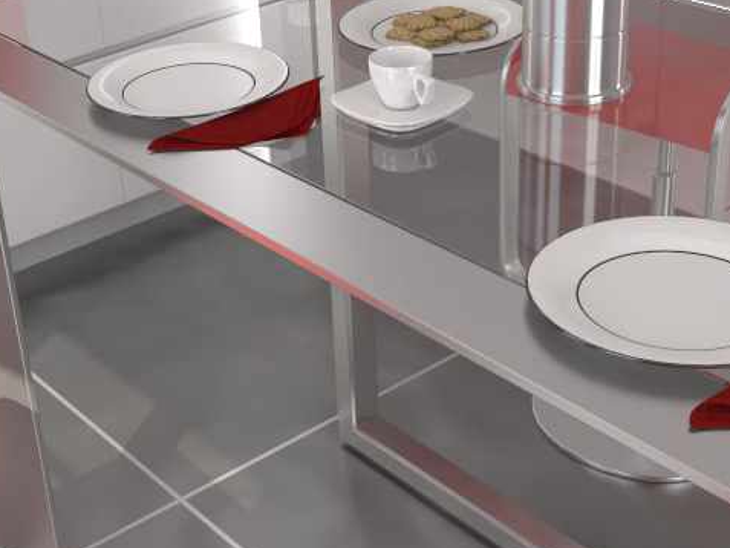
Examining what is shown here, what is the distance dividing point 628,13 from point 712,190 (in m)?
0.24

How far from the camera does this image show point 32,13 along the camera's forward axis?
1.68 meters

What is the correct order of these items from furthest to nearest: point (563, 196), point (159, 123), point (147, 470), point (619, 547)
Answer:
1. point (147, 470)
2. point (619, 547)
3. point (159, 123)
4. point (563, 196)

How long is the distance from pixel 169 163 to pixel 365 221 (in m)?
0.23

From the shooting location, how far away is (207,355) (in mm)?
2812

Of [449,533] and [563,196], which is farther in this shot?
[449,533]

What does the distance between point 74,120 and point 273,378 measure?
55.7 inches

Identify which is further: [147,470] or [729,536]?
[147,470]

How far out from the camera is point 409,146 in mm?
1279

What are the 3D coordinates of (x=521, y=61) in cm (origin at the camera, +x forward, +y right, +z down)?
(145, 16, -22)

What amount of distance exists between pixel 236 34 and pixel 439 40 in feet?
0.80

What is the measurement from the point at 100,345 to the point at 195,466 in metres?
0.49

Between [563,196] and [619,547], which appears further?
[619,547]

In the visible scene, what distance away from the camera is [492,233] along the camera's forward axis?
112cm

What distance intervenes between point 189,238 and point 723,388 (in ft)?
8.00

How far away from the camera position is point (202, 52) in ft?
4.90

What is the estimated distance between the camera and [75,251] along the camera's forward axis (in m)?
3.23

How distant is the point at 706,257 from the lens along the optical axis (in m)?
1.07

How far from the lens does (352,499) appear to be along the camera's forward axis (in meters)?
2.40

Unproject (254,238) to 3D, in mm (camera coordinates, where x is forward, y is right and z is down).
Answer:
(1145, -93, -30)

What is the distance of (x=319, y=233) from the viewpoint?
1135 mm

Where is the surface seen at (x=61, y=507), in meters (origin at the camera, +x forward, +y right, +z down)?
(2.39, -0.54, 0.42)

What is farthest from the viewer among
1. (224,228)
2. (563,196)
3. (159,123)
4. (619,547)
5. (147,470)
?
(224,228)
